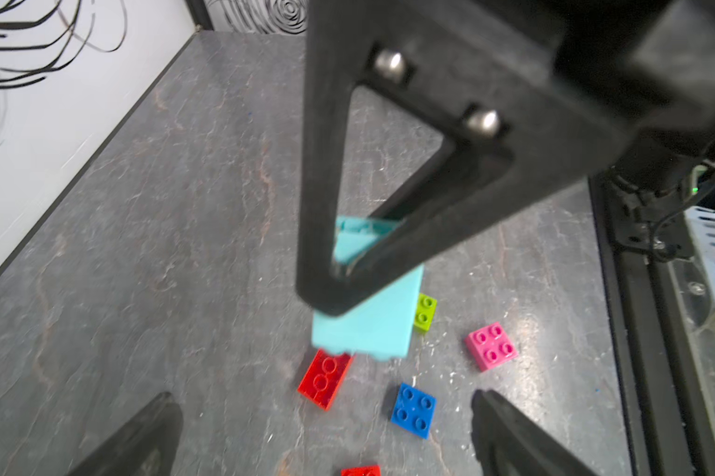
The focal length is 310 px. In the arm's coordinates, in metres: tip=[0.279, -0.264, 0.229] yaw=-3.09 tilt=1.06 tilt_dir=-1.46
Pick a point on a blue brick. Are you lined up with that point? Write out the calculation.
Blue brick: pixel (413, 407)
Where the gripper would land if it went straight down: (350, 434)
Offset right in the picture ≈ 0.057 m
Offset up in the picture ≈ 0.017 m
Picture right, in the arm's axes = (cos(yaw), sin(yaw)) = (cos(-3.09), sin(-3.09)) = (-0.999, -0.052)
Picture up, in the arm's axes = (-sin(yaw), cos(yaw)) = (0.052, -0.999)
Move = offset right * picture right + offset up * picture up = 0.057 * (-0.999, -0.052) + 0.017 * (0.052, -0.999) = (-0.056, -0.020) m
New position = tip + move = (0.279, -0.264) + (-0.056, -0.020) = (0.223, -0.284) m
Length of the move = sqrt((-0.056)^2 + (-0.020)^2) = 0.059 m
Lined up (within 0.02 m)? 0.059 >= 0.02, so no
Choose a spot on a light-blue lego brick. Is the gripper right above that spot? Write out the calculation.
Light-blue lego brick: pixel (373, 330)
Where the gripper would land if it went straight down: (350, 434)
Offset right in the picture ≈ 0.016 m
Offset up in the picture ≈ 0.017 m
Picture right, in the arm's axes = (cos(yaw), sin(yaw)) = (cos(-3.09), sin(-3.09)) = (-0.999, -0.052)
Picture up, in the arm's axes = (-sin(yaw), cos(yaw)) = (0.052, -0.999)
Move = offset right * picture right + offset up * picture up = 0.016 * (-0.999, -0.052) + 0.017 * (0.052, -0.999) = (-0.015, -0.018) m
New position = tip + move = (0.279, -0.264) + (-0.015, -0.018) = (0.264, -0.282) m
Length of the move = sqrt((-0.015)^2 + (-0.018)^2) = 0.023 m
Lined up (within 0.02 m)? 0.023 >= 0.02, so no
